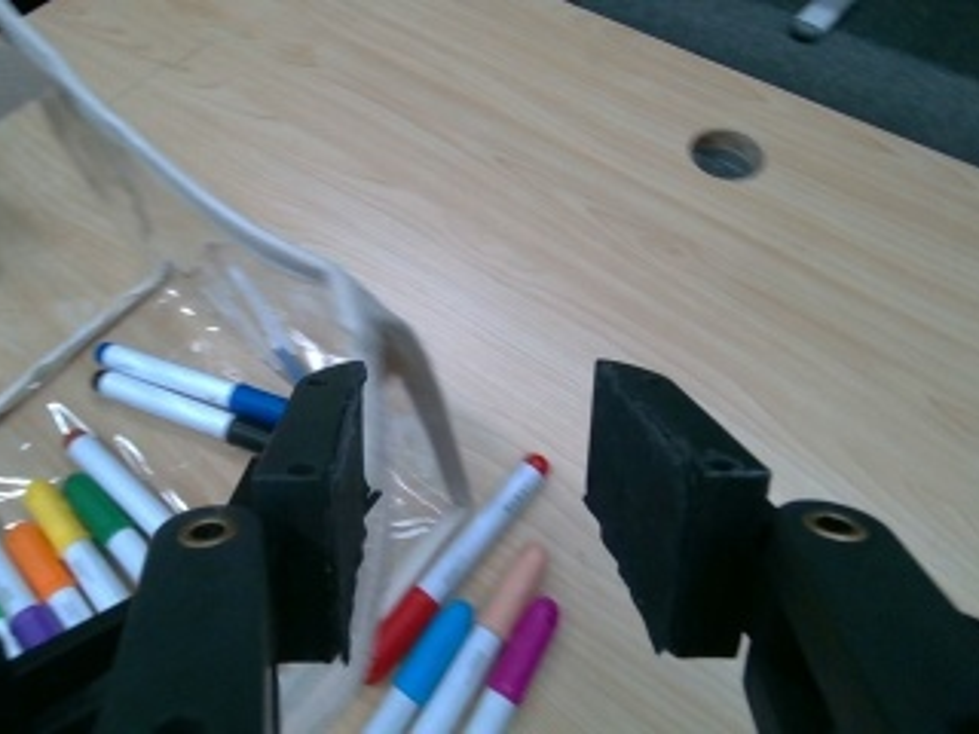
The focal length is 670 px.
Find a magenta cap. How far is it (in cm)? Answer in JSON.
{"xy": [536, 625], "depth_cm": 29.4}
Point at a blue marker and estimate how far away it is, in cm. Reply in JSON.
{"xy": [423, 665], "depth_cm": 28.7}
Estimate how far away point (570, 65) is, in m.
0.503
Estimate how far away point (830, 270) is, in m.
0.401
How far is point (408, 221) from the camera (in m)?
0.433
